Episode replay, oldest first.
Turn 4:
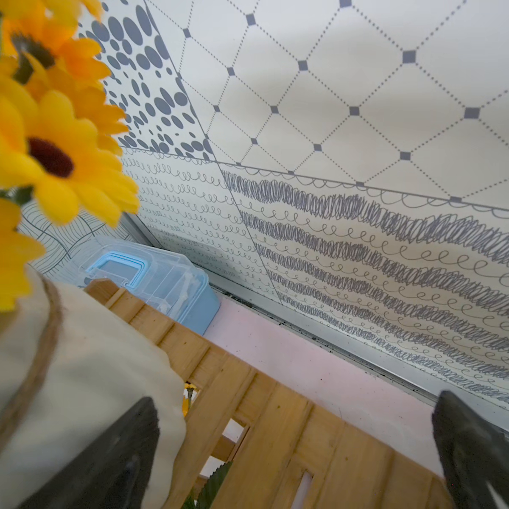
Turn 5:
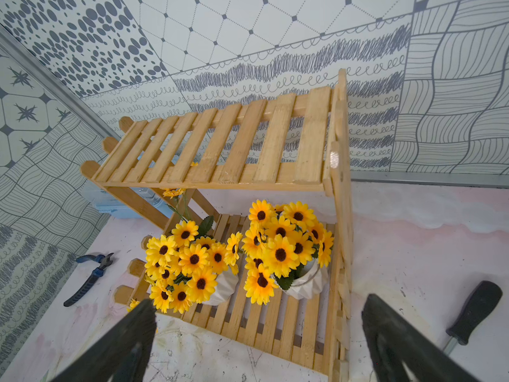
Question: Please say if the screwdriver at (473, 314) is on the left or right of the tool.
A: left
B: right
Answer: B

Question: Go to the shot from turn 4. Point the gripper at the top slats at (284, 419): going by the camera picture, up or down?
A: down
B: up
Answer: A

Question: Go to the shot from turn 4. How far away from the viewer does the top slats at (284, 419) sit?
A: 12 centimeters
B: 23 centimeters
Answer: A

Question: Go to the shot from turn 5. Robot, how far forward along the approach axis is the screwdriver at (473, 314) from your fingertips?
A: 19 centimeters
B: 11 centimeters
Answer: B

